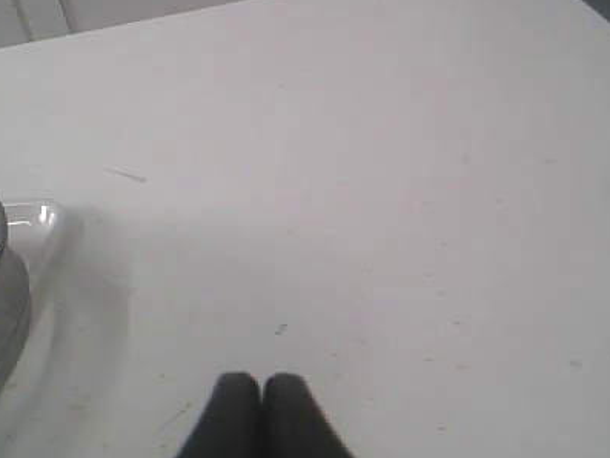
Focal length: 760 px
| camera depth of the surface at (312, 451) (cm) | 9 |
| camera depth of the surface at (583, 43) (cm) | 54 |
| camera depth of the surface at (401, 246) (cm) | 39 |
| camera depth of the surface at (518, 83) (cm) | 51 |
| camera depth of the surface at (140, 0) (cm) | 100 |
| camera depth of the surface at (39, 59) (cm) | 66 |
